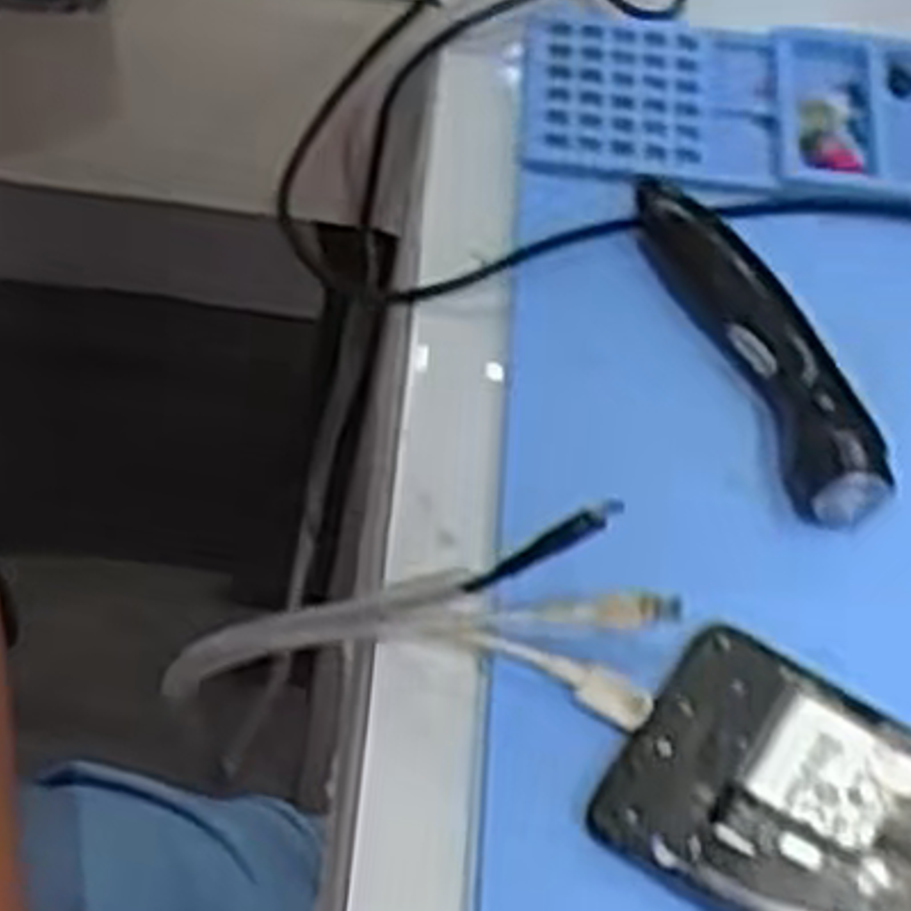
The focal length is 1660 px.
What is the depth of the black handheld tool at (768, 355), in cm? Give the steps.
Opposite edges: (652, 179), (857, 526)
Physical size across the view ~ 11.7 cm
Size in the image = sqrt((857 - 652)**2 + (526 - 179)**2) = 403 px
Distance from the camera = focal length * physical size / size in the image = 1660 * 11.7 / 403 = 48.2 cm
